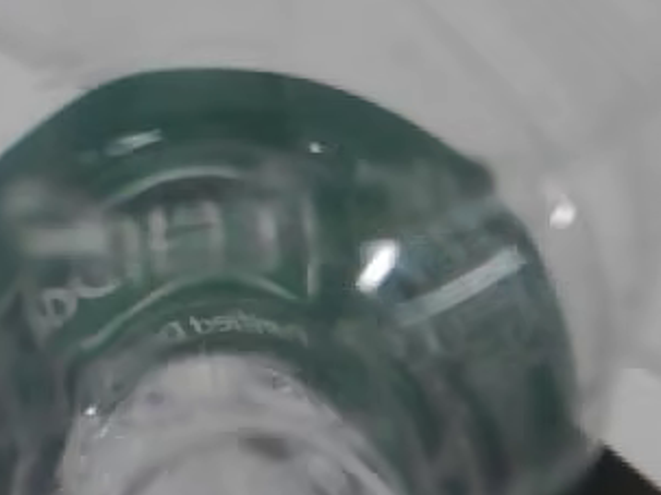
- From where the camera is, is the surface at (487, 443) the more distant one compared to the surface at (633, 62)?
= no
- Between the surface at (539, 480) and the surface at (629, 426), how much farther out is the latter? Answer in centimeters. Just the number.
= 37.1
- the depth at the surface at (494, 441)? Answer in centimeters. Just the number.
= 10.1
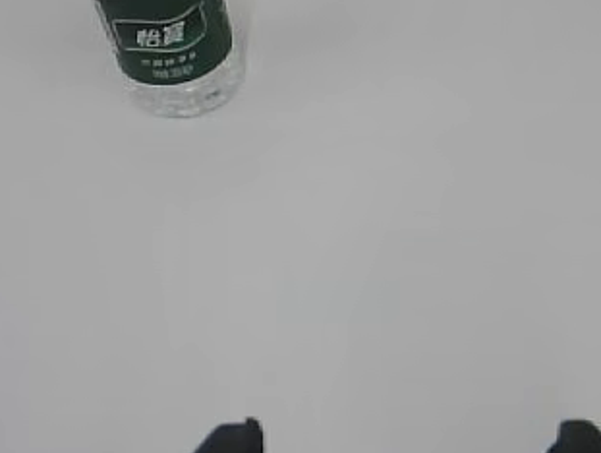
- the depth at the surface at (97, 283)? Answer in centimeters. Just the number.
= 42.8
